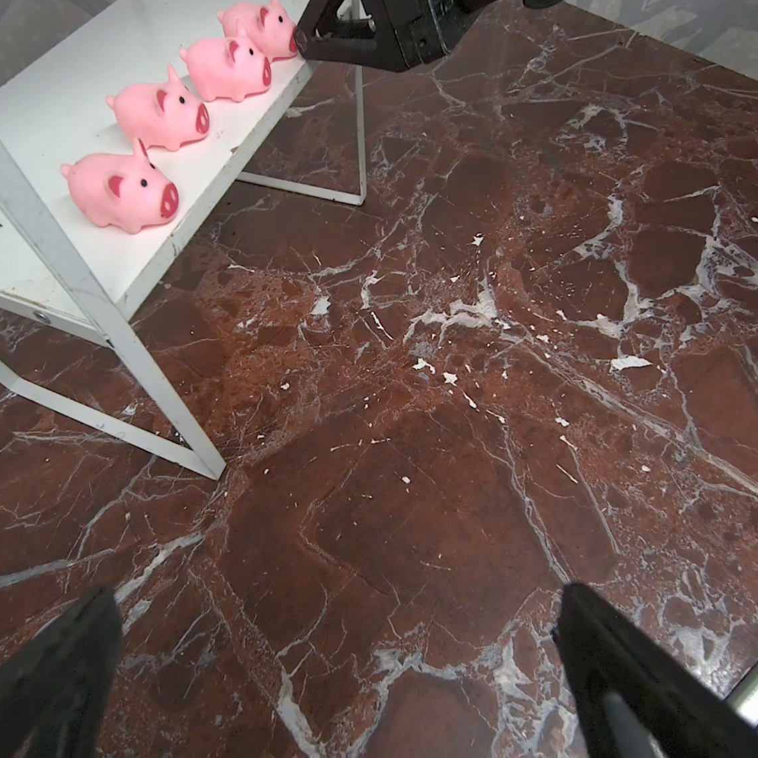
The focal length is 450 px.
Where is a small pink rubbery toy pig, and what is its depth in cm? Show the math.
Position in the image: (123, 193)
Opposite edges: (79, 207), (163, 174)
Size in the image = √((163 - 79)² + (207 - 174)²) = 90 px
Real size ≈ 4.1 cm
Distance = focal length · real size / size in the image = 450 · 4.1 / 90 = 20.5 cm
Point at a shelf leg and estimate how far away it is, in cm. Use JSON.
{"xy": [257, 179], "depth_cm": 48.8}
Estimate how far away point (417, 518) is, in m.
0.293
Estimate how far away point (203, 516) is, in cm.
30.6
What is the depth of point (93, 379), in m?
0.373
